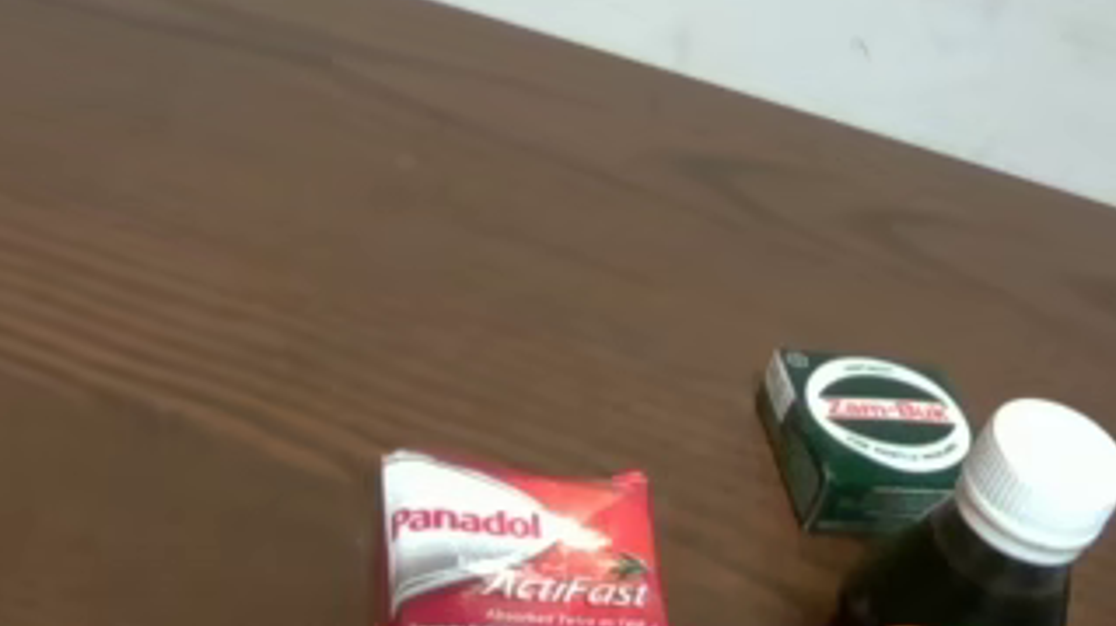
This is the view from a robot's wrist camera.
Thinking about the small green box at <865, 421>, would the white cap at <1044, 473> need to go farther away from the camera or closer to the camera to end up in the same spot?
Answer: farther
Horizontally in the photo, is the path from the white cap at <1044, 473> to the small green box at <865, 421> to the right or to the left?
Answer: left
Is the white cap at <1044, 473> narrow enough to fit between fingers with a 7 cm opening?
Answer: Yes.
